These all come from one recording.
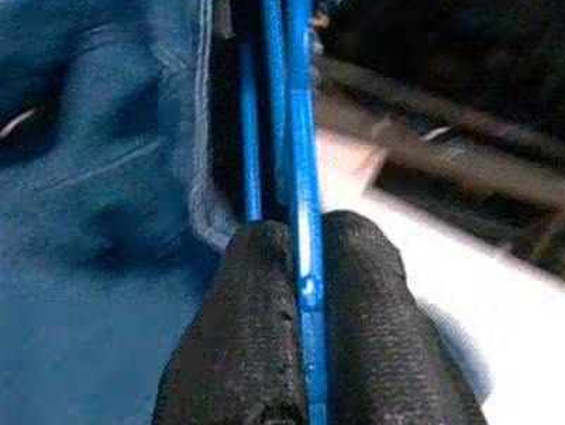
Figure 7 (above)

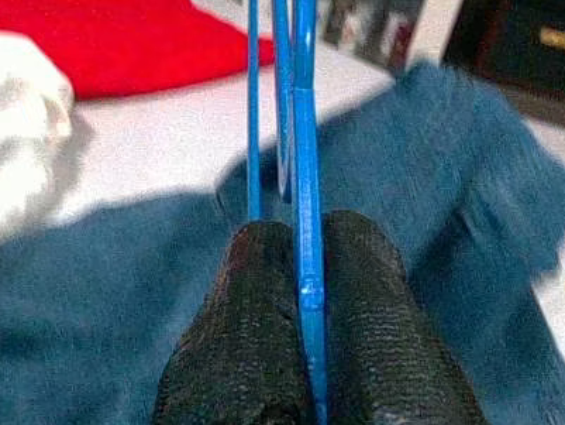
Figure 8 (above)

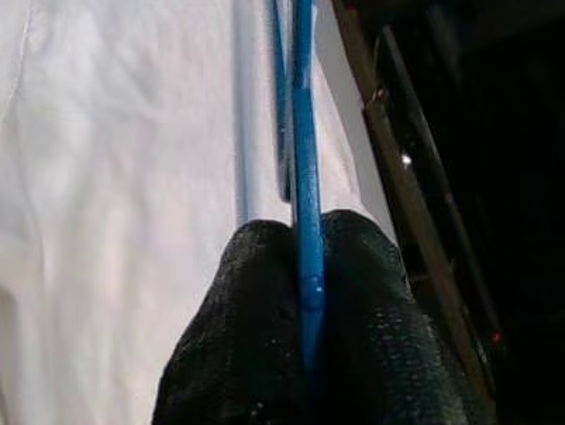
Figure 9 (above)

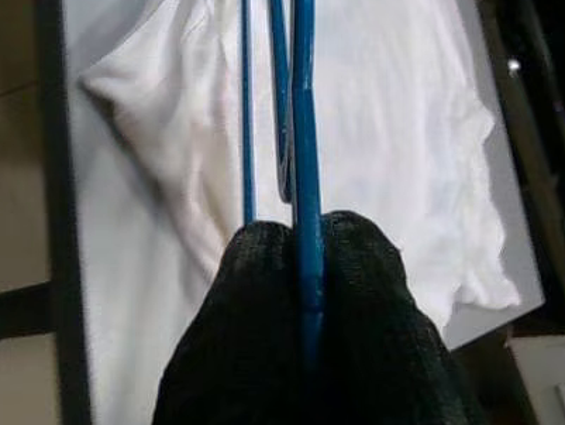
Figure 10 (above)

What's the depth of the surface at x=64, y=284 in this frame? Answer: About 19.2 centimetres.
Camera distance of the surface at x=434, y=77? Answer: About 53.3 centimetres.
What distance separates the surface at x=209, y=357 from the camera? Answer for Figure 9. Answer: About 6.6 centimetres.
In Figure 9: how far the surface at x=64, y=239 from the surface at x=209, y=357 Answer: About 17.7 centimetres.
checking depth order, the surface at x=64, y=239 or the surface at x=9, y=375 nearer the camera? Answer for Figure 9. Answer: The surface at x=9, y=375.
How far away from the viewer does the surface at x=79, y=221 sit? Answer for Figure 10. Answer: About 18.3 centimetres.
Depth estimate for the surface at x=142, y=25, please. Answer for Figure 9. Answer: About 33.7 centimetres.
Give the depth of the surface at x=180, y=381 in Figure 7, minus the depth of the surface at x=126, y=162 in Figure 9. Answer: -21.6 centimetres.
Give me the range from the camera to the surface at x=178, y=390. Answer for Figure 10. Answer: About 6.6 centimetres.
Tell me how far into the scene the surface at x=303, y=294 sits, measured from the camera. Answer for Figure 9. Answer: About 7.3 centimetres.
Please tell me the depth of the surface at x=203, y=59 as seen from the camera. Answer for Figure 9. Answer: About 40.0 centimetres.
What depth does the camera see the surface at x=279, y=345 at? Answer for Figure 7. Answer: About 6.4 centimetres.
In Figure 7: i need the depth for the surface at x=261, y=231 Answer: About 8.2 centimetres.
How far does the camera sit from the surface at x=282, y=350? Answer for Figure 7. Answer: About 6.4 centimetres.
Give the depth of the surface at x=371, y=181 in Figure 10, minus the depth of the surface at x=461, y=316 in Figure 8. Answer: 15.9 centimetres.
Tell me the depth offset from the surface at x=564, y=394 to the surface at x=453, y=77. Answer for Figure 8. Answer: About -5.3 centimetres.
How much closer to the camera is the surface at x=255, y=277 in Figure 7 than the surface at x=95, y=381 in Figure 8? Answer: 15.0 centimetres.
